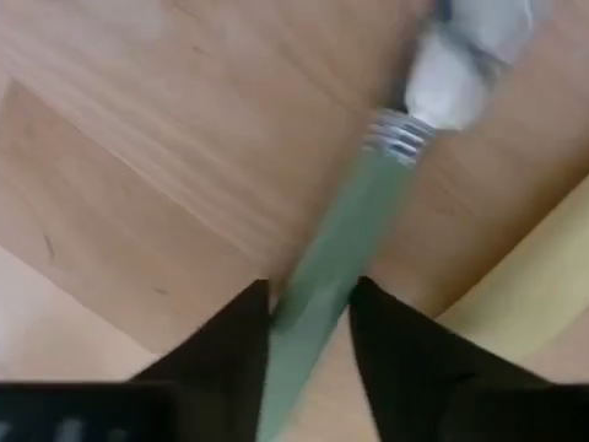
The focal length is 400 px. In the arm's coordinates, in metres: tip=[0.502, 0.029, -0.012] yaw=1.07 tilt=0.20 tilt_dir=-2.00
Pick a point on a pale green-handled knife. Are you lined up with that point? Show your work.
Pale green-handled knife: pixel (476, 34)
Where the gripper would land: (318, 294)
Gap right in the picture ≈ 0.026 m
Gap up in the picture ≈ 0.063 m
Picture right, in the arm's axes = (cos(yaw), sin(yaw)) = (cos(1.07), sin(1.07)) = (0.480, 0.877)
Picture up, in the arm's axes = (-sin(yaw), cos(yaw)) = (-0.877, 0.480)
Move = gap right * picture right + gap up * picture up = 0.026 * (0.480, 0.877) + 0.063 * (-0.877, 0.480) = (-0.043, 0.053) m
New position = tip + move = (0.502, 0.029) + (-0.043, 0.053) = (0.459, 0.082) m
Length of the move = sqrt((-0.043)^2 + 0.053^2) = 0.068 m
Lined up (within 0.02 m)? 0.068 >= 0.02, so no
